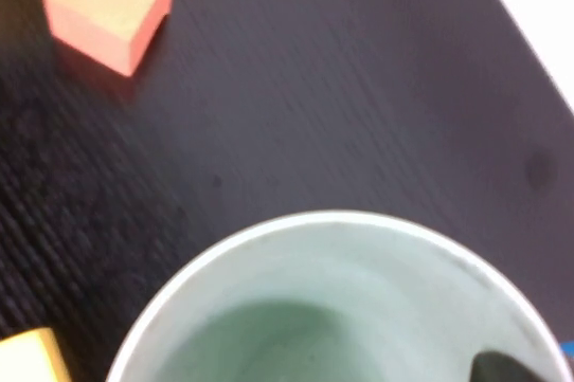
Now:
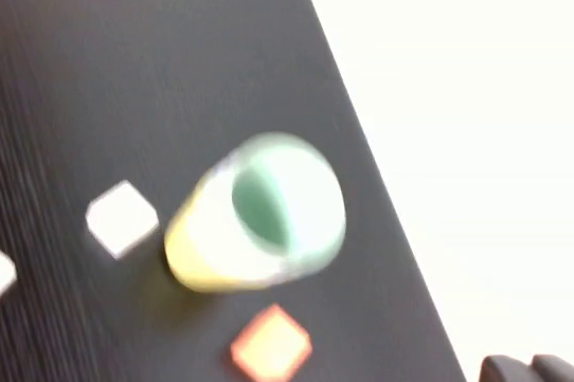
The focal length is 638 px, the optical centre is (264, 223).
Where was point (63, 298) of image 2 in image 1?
out of view
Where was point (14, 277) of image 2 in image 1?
out of view
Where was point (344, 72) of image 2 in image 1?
out of view
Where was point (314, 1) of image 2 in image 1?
out of view
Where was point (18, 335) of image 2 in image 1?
out of view
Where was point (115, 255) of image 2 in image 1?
out of view
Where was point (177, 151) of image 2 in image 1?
out of view
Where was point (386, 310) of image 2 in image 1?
out of view
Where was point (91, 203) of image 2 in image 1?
out of view
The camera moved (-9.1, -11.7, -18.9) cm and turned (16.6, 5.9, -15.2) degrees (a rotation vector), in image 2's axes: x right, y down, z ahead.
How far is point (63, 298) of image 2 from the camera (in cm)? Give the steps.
In image 1: out of view, so can't triangulate
Estimated depth ≈ 44.8 cm
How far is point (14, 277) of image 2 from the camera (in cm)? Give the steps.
In image 1: out of view, so can't triangulate
Estimated depth ≈ 43.7 cm
